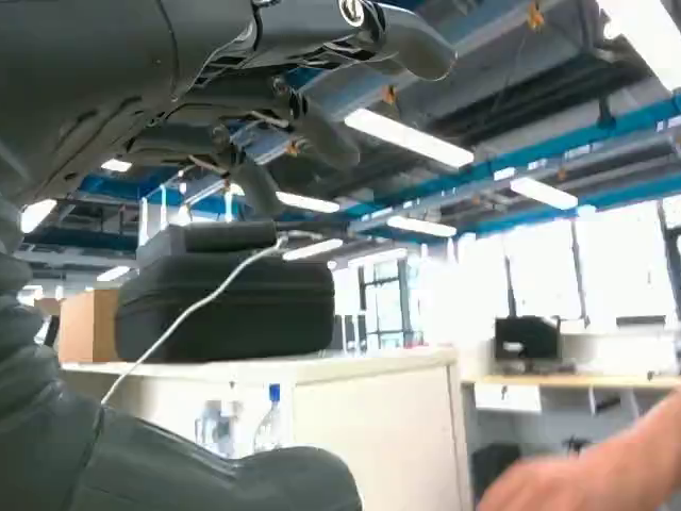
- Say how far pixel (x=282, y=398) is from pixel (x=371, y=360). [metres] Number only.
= 0.082
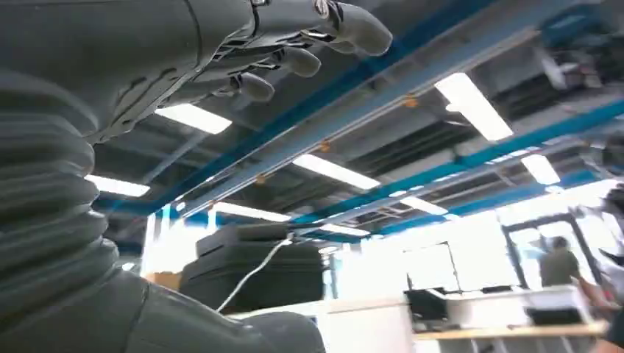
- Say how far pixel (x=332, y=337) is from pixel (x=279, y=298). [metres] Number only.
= 0.153
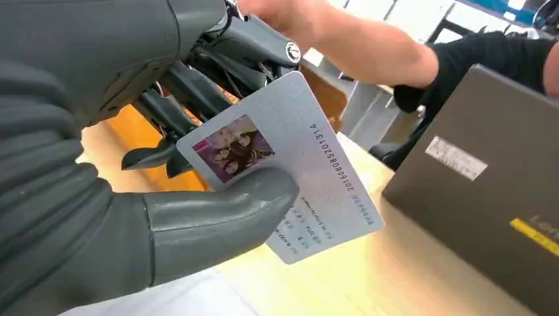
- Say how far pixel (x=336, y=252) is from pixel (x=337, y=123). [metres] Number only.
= 0.147
